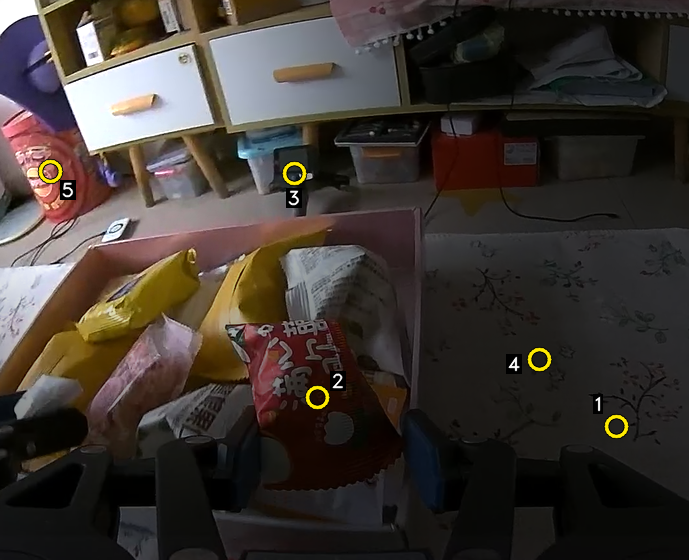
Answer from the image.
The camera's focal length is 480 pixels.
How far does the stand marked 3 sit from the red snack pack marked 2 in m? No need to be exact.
0.85 meters
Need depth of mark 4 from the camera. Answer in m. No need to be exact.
0.24 meters
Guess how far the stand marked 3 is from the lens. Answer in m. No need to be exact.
0.93 meters
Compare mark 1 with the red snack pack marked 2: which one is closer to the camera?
The red snack pack marked 2
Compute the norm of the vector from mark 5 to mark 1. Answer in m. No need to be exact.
1.40 meters
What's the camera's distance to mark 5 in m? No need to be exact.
1.15 meters
